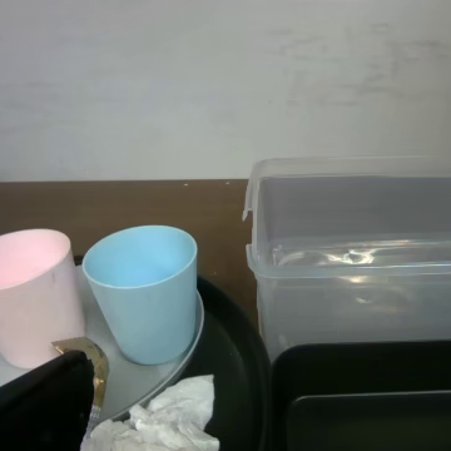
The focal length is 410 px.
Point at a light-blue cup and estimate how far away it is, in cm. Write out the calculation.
Pixel: (139, 263)
Edge pixels: (140, 227), (140, 363)
Size in the image = 363 − 227 = 136 px
True size ≈ 10.2 cm
Depth = focal length × true size / size in the image = 410 × 10.2 / 136 = 30.8 cm
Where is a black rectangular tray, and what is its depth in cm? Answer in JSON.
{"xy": [378, 395], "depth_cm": 28.7}
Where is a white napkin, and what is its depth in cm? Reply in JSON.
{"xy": [164, 426], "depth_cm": 23.2}
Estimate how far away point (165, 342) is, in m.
0.29
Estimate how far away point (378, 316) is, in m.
0.27
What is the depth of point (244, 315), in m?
0.33
